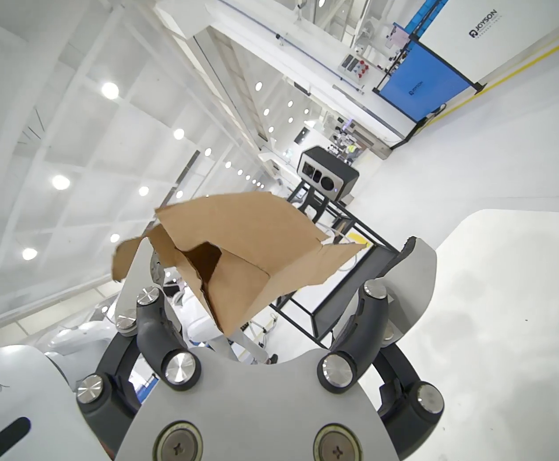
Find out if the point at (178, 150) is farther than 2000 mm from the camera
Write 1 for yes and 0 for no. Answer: 1
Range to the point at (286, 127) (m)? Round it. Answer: The point at (286, 127) sits about 5.55 m away.
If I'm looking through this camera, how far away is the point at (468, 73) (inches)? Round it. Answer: The depth is 100 in.
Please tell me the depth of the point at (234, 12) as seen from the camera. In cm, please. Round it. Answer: Roughly 306 cm.
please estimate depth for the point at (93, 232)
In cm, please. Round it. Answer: Maybe 380 cm.
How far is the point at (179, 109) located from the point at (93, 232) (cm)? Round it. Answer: Looks like 282 cm.
